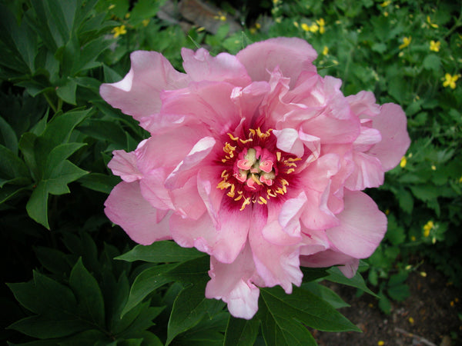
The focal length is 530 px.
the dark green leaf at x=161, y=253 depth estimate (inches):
12
